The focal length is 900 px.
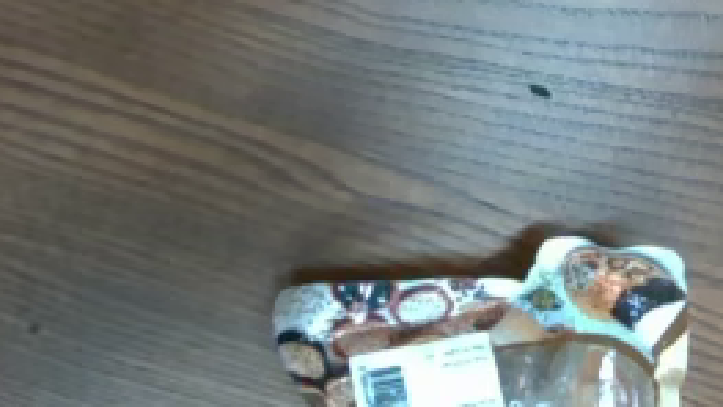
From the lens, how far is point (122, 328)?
343 mm

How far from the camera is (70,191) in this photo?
33.3cm

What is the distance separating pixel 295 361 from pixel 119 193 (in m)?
0.088

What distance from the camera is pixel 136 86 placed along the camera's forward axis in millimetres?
326

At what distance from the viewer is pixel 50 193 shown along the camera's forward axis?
333mm

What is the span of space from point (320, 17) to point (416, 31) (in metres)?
0.035

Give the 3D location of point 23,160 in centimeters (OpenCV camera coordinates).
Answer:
(-12.0, -1.6, 33.1)

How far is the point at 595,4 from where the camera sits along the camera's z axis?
12.72 inches

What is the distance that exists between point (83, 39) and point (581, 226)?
195mm

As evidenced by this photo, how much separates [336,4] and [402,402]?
143 millimetres

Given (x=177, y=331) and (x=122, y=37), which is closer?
(x=122, y=37)

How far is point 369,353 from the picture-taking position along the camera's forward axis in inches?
12.33

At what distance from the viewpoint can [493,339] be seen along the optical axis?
0.314 metres

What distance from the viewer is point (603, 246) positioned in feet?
1.114

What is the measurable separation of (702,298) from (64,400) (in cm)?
24.7

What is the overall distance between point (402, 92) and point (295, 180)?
51mm

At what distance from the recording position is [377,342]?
12.43 inches

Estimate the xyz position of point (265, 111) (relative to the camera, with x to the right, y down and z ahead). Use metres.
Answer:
(-0.034, -0.034, 0.329)

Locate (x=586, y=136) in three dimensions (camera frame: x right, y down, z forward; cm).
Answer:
(8.6, -2.6, 33.2)
